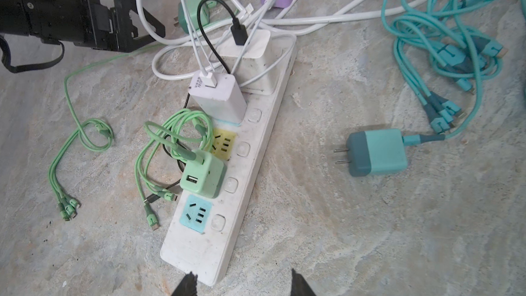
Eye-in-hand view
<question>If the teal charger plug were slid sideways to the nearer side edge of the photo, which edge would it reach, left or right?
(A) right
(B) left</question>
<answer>(A)</answer>
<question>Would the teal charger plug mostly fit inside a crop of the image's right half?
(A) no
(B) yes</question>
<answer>(B)</answer>
